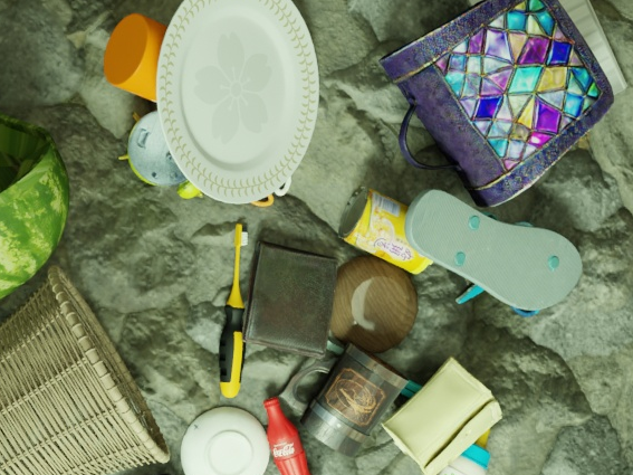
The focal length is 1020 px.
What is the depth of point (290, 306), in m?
1.145
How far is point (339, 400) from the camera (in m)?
1.125
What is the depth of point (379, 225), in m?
1.142
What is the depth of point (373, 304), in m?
1.179
